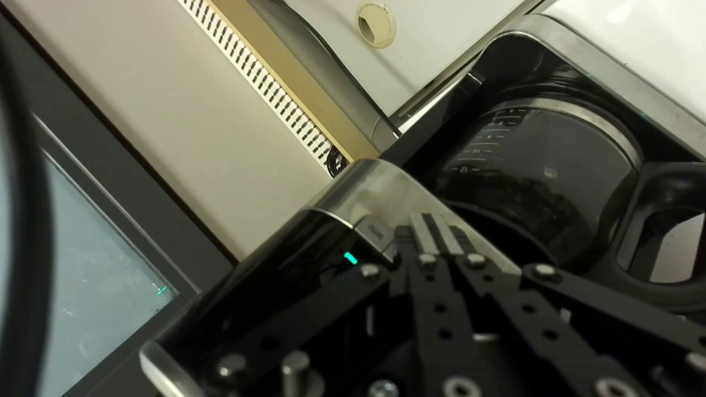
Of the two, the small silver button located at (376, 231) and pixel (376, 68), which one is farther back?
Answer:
pixel (376, 68)
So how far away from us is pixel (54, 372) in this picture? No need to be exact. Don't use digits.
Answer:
forty-four centimetres
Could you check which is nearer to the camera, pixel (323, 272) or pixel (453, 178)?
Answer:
pixel (323, 272)
